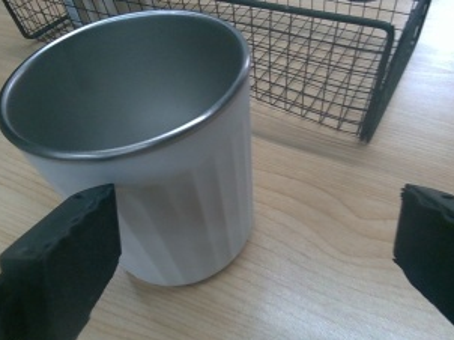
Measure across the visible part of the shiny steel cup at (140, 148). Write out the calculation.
Actual size ≈ 7.5 cm
Endpoints: (24, 151), (250, 146)
Apparent size = √((250 - 24)² + (151 - 146)²) = 226 px
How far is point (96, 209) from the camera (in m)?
0.08
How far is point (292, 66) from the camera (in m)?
0.28
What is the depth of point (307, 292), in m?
0.16
